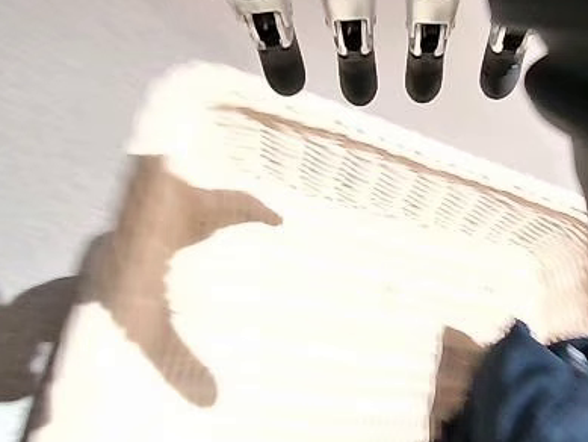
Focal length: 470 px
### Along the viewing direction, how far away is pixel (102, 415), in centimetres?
22.9 centimetres

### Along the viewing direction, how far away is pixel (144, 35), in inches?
16.7 inches

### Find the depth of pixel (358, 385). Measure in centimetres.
31.4 centimetres

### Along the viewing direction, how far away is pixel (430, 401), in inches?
12.6 inches

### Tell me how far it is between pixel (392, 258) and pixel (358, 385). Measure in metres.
0.095 metres

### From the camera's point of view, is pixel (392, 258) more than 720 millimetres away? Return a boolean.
False

